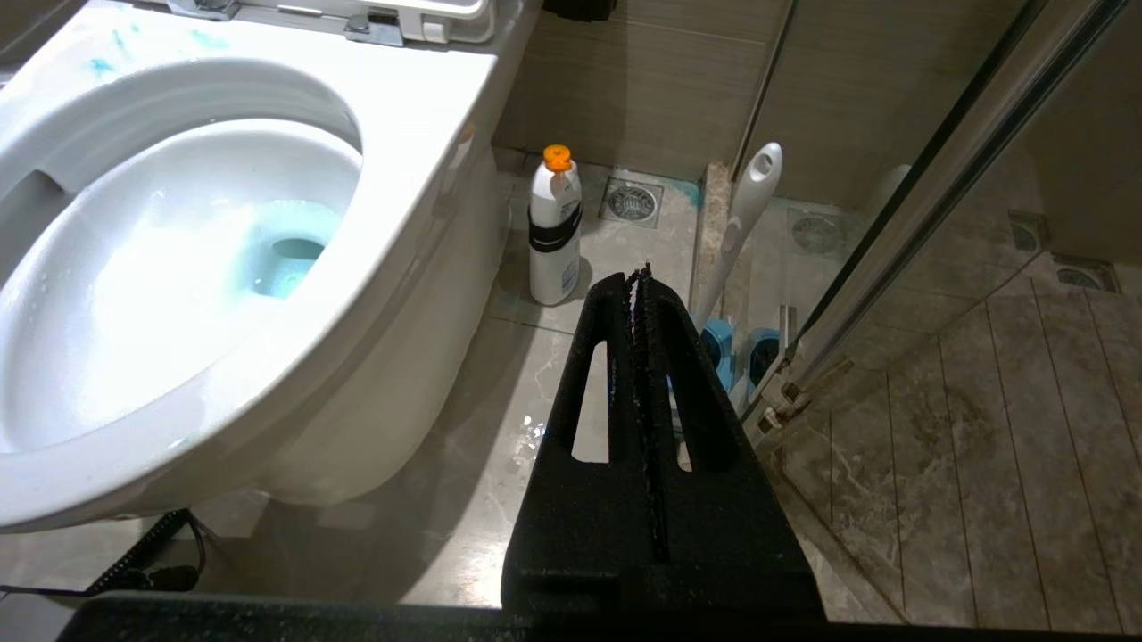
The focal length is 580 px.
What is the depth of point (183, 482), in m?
0.354
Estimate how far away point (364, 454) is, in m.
0.643
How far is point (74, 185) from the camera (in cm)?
50.2
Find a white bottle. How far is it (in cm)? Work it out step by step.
Position in the image: (553, 227)
Opposite edges: (528, 225), (581, 225)
Size in the image = 581 - 528 = 53 px
Physical size: about 7.0 cm
Depth = focal length * physical size / size in the image = 580 * 7.0 / 53 = 76.6 cm
